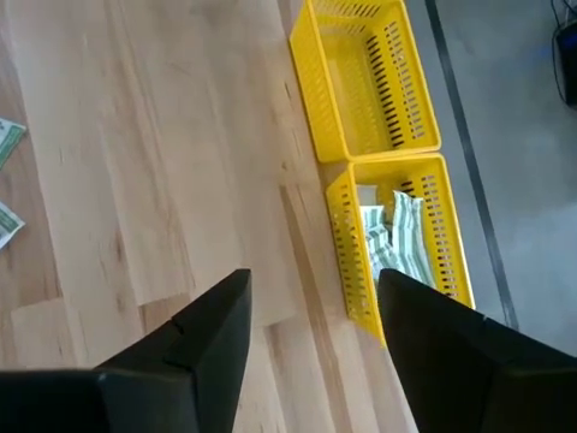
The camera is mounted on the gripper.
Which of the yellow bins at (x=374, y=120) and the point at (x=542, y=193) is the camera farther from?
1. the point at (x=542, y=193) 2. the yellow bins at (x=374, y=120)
1
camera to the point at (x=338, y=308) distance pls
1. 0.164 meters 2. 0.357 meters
2
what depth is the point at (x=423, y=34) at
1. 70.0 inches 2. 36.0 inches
1
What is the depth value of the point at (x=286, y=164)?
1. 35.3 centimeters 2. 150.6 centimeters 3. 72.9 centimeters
1
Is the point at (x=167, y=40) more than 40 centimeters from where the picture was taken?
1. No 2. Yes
1
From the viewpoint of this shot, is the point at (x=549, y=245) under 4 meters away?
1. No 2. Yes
2
